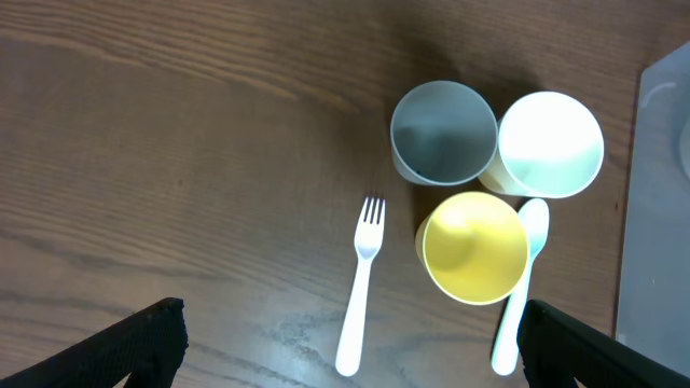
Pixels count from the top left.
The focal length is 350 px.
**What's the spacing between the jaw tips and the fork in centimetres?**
23.0

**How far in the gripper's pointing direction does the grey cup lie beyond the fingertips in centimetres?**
23.9

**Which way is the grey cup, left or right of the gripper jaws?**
right

